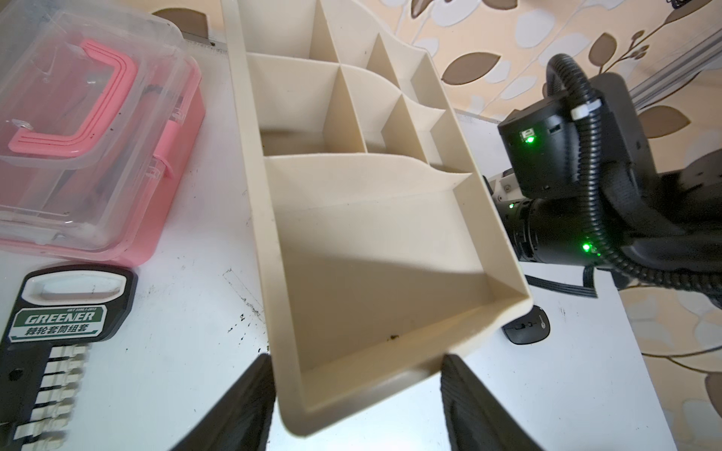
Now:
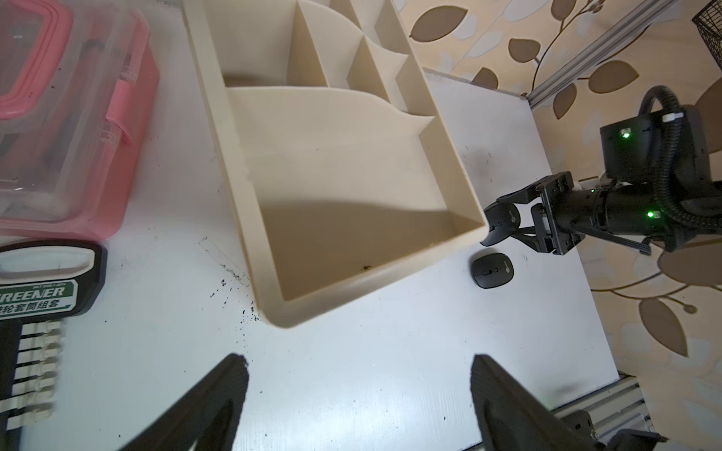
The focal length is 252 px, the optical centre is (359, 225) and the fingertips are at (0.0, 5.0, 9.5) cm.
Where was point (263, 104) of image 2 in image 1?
[298, 167]
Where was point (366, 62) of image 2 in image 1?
[402, 117]
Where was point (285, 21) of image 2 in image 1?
[326, 84]
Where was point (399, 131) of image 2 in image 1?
[432, 186]
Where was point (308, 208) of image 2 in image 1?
[336, 266]
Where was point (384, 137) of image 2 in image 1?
[418, 192]
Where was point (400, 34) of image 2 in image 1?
[438, 88]
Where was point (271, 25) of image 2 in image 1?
[312, 87]
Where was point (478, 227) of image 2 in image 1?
[522, 299]
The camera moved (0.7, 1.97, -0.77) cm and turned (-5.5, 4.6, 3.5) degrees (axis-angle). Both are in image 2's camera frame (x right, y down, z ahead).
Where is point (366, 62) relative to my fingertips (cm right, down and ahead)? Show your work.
In image 1: (402, 117)
Lens distortion: small, but non-square pixels can throw off triangulation
Estimated depth ≈ 18.9 cm
Right of the camera ≈ 0.5 cm
Down from the camera ≈ -11.5 cm
Offset = (right, down, depth) − fingertips = (0.5, -11.5, 18.9) − (0.0, 5.0, 9.5) = (0.5, -16.5, 9.4) cm
Is that point where the fingertips would close? no
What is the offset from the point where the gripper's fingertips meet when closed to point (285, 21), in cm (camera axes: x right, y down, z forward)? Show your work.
In image 1: (326, 84)
Lens distortion: small, but non-square pixels can throw off triangulation
Estimated depth ≈ 16.5 cm
Right of the camera ≈ -4.9 cm
Down from the camera ≈ -12.5 cm
Offset = (right, down, depth) − fingertips = (-4.9, -12.5, 16.5) − (0.0, 5.0, 9.5) = (-4.9, -17.5, 7.0) cm
Is that point where the fingertips would close? no
